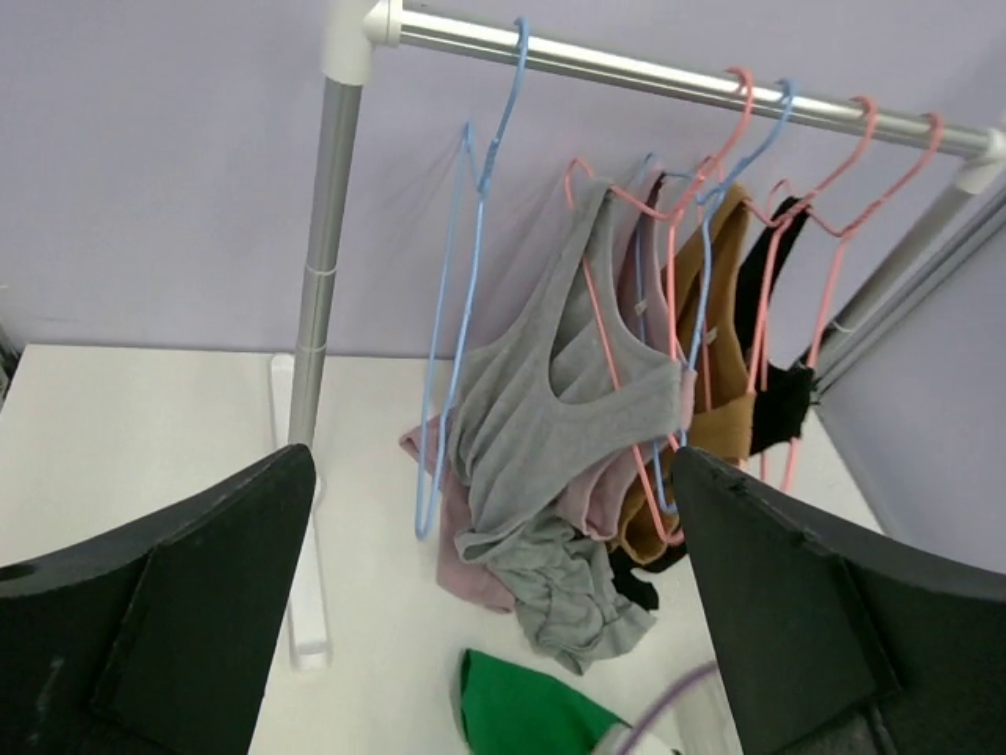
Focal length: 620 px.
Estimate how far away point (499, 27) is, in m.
0.324
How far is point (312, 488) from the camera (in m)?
0.148
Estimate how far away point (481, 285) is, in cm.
75.9
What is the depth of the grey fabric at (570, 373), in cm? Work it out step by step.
Actual size ≈ 46.8 cm
Edges: (534, 646), (597, 181)
Size in pixels = sqrt((597 - 534)^2 + (646 - 181)^2) = 469 px
Distance from the camera = focal length * actual size / size in pixels = 620 * 46.8 / 469 = 61.9 cm
